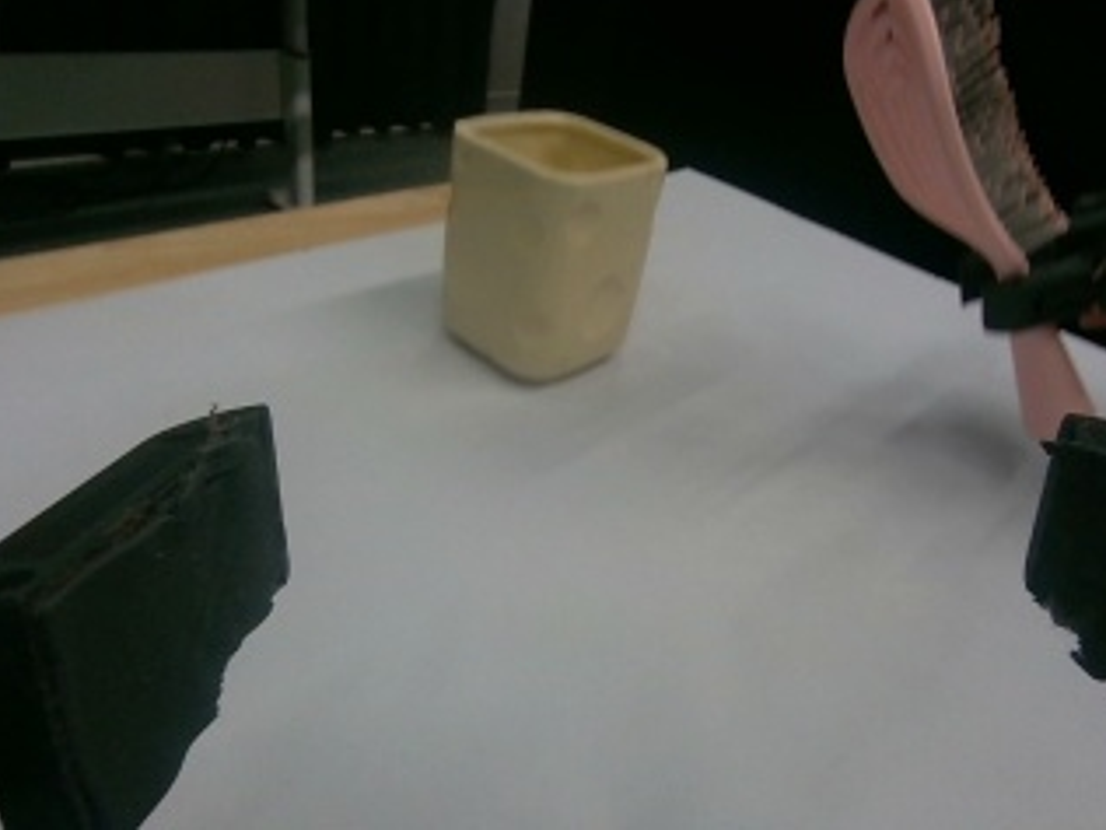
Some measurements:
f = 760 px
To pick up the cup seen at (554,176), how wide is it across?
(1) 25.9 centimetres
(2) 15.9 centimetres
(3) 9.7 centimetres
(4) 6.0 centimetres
(3) 9.7 centimetres
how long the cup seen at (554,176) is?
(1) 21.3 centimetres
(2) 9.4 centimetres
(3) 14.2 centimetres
(3) 14.2 centimetres
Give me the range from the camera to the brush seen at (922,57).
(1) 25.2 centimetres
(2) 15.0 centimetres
(1) 25.2 centimetres
